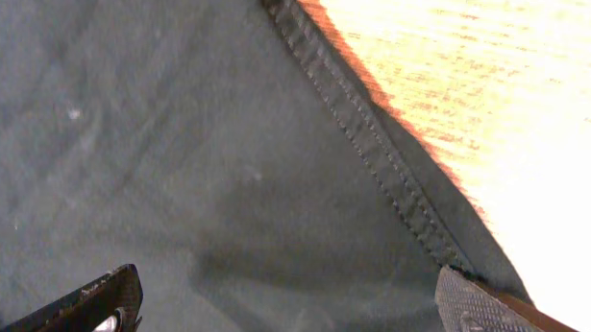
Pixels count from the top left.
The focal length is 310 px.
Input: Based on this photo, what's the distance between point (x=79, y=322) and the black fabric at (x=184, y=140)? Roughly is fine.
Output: The 3D distance between point (x=79, y=322) and the black fabric at (x=184, y=140) comes to 6 cm.
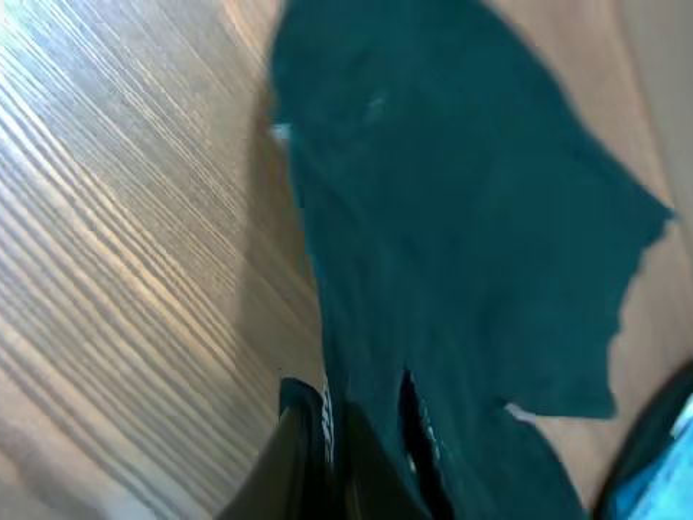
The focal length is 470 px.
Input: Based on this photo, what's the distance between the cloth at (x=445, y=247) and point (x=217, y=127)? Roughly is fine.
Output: The 3D distance between the cloth at (x=445, y=247) and point (x=217, y=127) comes to 22 cm.
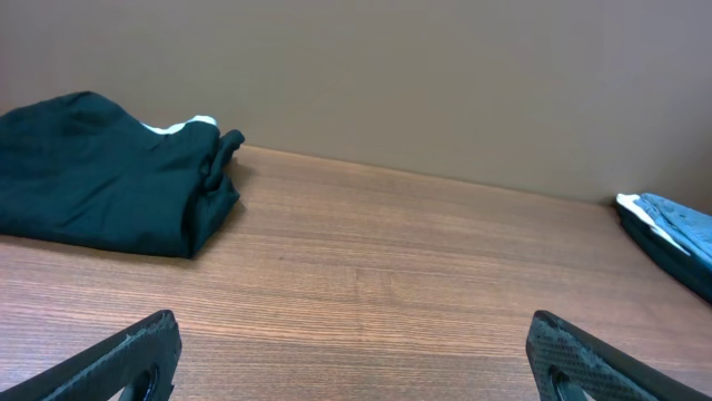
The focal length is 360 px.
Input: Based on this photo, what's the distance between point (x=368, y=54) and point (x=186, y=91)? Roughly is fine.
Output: The 3D distance between point (x=368, y=54) and point (x=186, y=91) comes to 28 cm.
